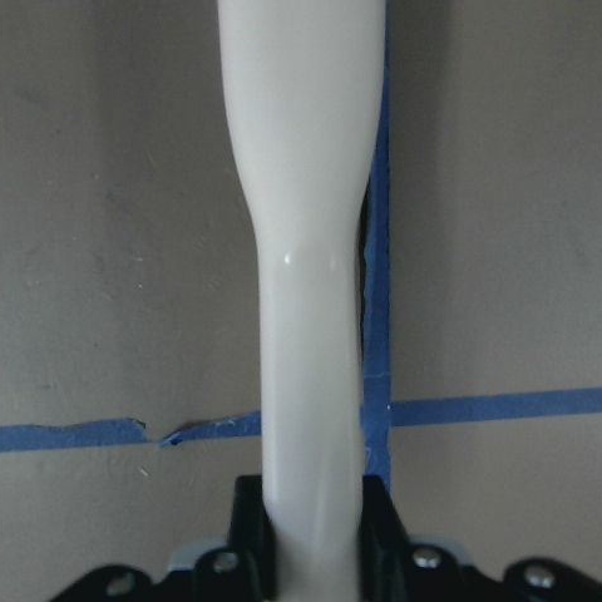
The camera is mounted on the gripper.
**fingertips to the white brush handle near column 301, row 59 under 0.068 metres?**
No.

